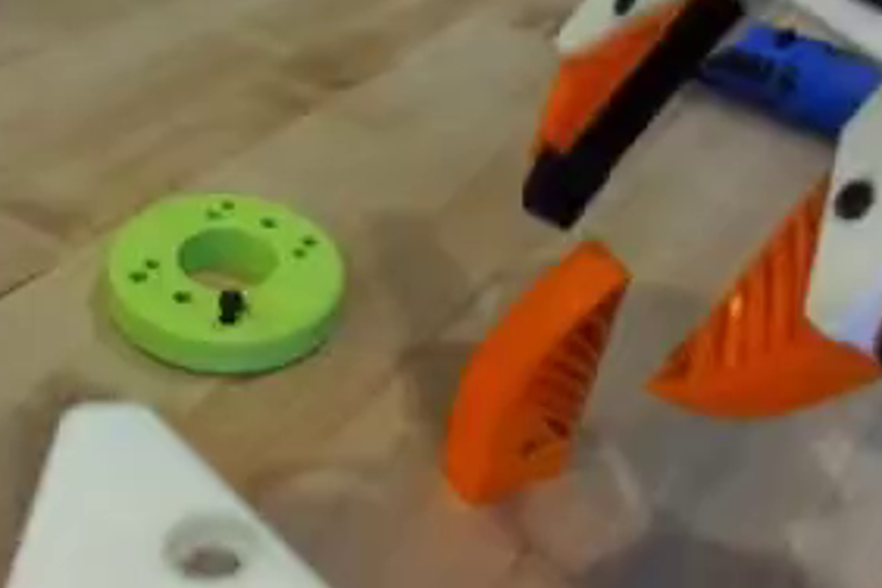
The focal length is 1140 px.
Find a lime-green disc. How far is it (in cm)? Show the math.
Pixel: (211, 239)
Edge pixels: (104, 284), (342, 284)
Span in the image = 342 − 104 = 238 px
Real span ≈ 8.6 cm
Depth = focal length × real span / span in the image = 1140 × 8.6 / 238 = 41.2 cm
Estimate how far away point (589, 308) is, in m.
0.333
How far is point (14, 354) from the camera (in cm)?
39.9
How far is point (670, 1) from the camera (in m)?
0.343
